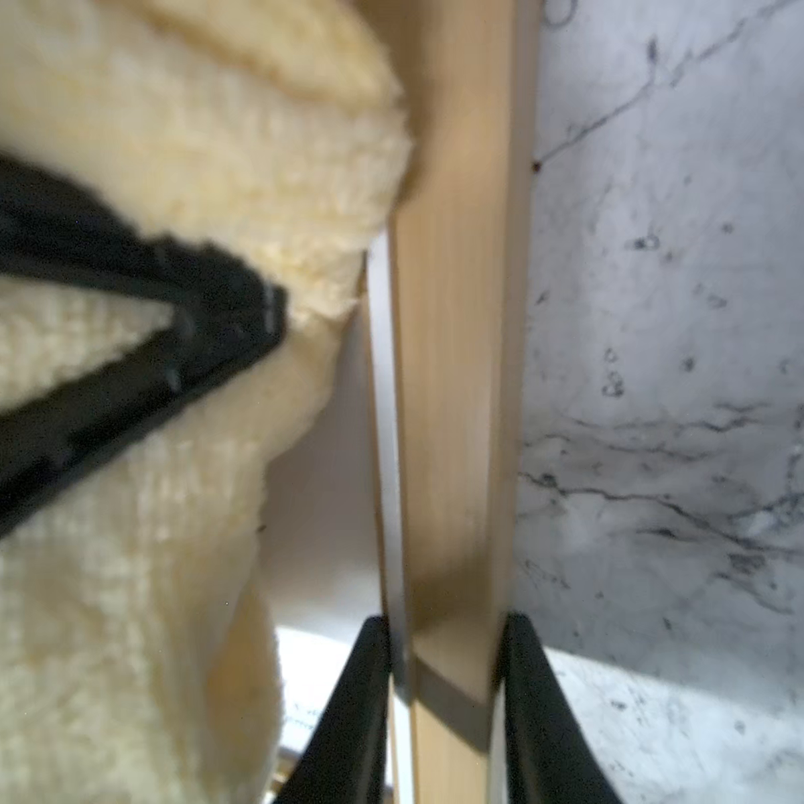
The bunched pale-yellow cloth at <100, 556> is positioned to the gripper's left.
